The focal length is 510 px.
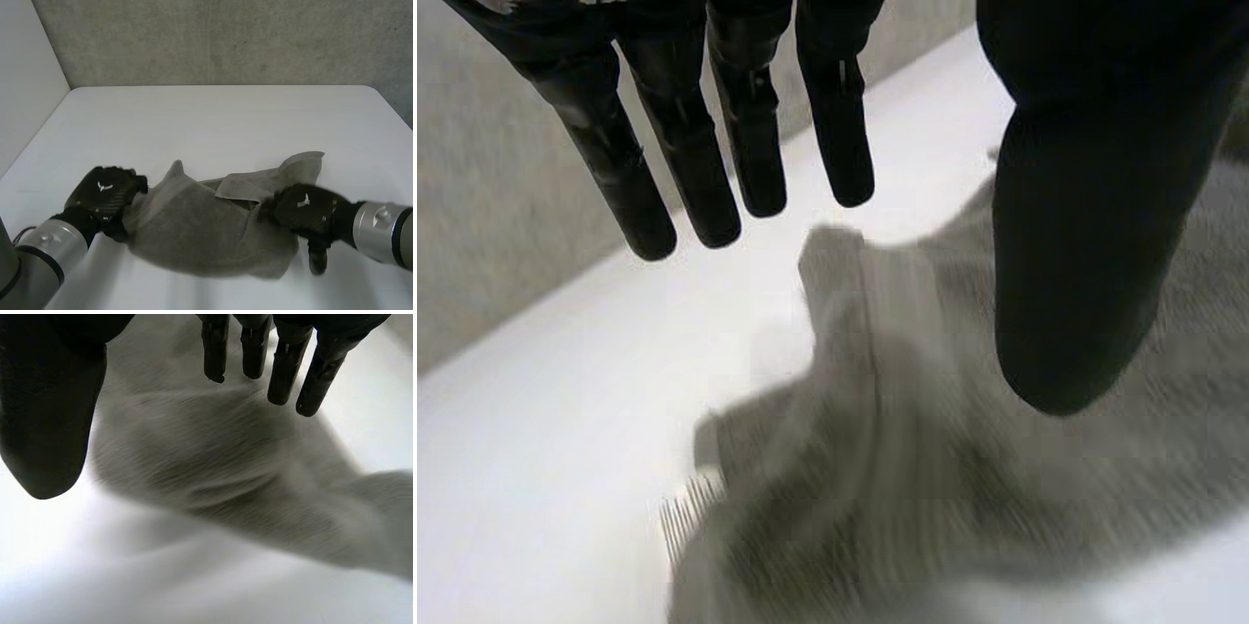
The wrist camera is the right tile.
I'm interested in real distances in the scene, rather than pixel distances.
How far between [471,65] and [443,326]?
31.9cm

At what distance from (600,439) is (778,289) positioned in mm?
216

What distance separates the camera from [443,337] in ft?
2.118

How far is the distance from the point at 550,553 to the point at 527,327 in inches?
13.36

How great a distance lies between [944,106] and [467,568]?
0.745 m

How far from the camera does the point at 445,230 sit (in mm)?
616

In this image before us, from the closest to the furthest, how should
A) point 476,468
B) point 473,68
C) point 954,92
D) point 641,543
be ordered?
point 641,543, point 476,468, point 473,68, point 954,92

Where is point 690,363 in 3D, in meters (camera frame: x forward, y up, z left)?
(0.486, -0.045, 0.137)

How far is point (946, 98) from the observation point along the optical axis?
0.748 meters

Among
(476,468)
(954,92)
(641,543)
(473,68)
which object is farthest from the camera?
(954,92)

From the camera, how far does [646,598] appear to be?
0.333 meters

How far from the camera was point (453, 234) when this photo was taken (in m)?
0.621

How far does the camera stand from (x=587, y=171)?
0.680 m

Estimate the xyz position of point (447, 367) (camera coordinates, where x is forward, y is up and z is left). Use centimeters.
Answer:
(61.8, -6.2, 47.3)

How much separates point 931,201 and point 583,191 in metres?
0.462

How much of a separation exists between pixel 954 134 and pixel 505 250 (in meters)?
0.600

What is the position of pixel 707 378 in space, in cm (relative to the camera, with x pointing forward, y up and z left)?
(46.5, -5.7, 11.5)

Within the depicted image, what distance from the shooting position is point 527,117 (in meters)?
0.629

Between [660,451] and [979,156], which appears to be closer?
[660,451]

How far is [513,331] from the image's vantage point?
0.630 meters

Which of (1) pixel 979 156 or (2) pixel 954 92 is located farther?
(2) pixel 954 92

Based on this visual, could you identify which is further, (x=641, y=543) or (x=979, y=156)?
(x=979, y=156)

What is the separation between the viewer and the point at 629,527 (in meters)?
0.375
